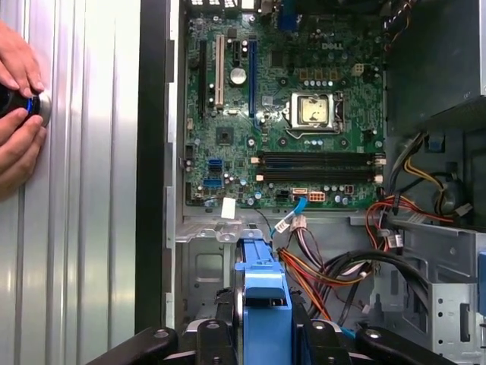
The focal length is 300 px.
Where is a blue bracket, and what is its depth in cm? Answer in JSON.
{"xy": [267, 318], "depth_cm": 12.8}
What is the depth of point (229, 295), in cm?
14.5
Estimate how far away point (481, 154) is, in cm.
35.5
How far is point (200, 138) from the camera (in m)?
0.37
